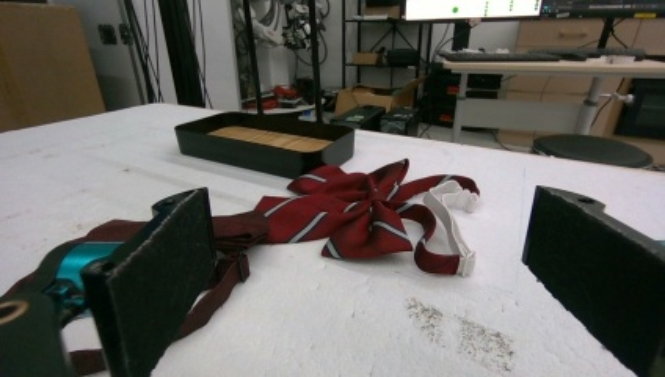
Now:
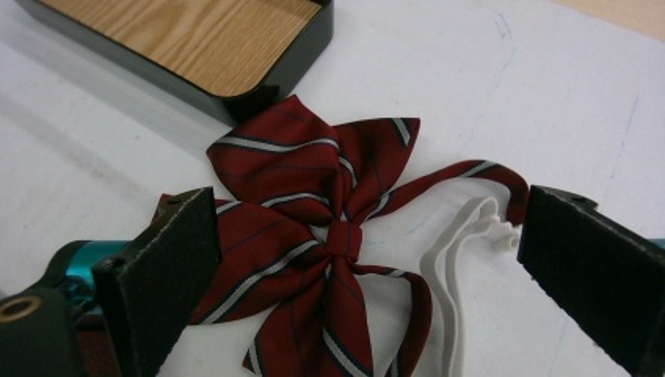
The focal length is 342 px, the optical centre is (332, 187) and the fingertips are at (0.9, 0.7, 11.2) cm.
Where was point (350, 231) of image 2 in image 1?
[380, 193]
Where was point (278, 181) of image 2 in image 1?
[333, 187]
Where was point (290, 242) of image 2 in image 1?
[344, 206]
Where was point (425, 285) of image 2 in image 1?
[428, 208]
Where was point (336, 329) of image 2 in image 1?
[383, 219]
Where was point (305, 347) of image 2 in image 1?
[364, 234]
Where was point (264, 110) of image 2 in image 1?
[321, 166]
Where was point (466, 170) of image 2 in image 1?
[440, 180]
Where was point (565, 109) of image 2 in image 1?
[488, 172]
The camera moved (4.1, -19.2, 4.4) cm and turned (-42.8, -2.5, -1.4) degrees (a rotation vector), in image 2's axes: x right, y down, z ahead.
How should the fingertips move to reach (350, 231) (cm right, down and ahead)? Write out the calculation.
Same point in image 1: (380, 193)
Lens distortion: small
Corrected for the turn = (380, 193) rotated by (42.8, 2.5, 1.4) degrees = (419, -118)
Parallax in y = -118 - 231 = -349 px
Pixels from centre = -118 - 187 = -305 px
Depth = (focal length · move down - pixels from centre · move ahead) / parallax = (342 · (-19.2) - (-305) · 4.4) / (-349) = (-6566.4 - (-1342)) / (-349) = -5224.4 / (-349) = 15.0 cm
Right of the camera = (x - centre x) · depth / focal length = (350 - 332) · 15.0 / 342 = 0.8 cm
Down from the camera = (y - centre y) · depth / focal length = (231 - 187) · 15.0 / 342 = 1.9 cm
From the fingertips = (right, down, depth) - fingertips = (0.8, 1.9, 15.0) - (0.9, 0.7, 11.2) = (-0.1, 1.2, 3.8) cm
Is that point where the fingertips would close? no
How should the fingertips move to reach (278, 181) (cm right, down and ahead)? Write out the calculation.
Same point in image 1: (333, 187)
Lens distortion: small
Corrected for the turn = (333, 187) rotated by (42.8, 2.5, 1.4) degrees = (356, -130)
Parallax in y = -130 - 181 = -311 px
Pixels from centre = -130 - 187 = -317 px
Depth = (focal length · move down - pixels from centre · move ahead) / parallax = (342 · (-19.2) - (-317) · 4.4) / (-311) = (-6566.4 - (-1394.8)) / (-311) = -5171.6 / (-311) = 16.6 cm
Right of the camera = (x - centre x) · depth / focal length = (278 - 332) · 16.6 / 342 = -2.6 cm
Down from the camera = (y - centre y) · depth / focal length = (181 - 187) · 16.6 / 342 = -0.3 cm
From the fingertips = (right, down, depth) - fingertips = (-2.6, -0.3, 16.6) - (0.9, 0.7, 11.2) = (-3.5, -1.0, 5.4) cm
Is that point where the fingertips would close? no
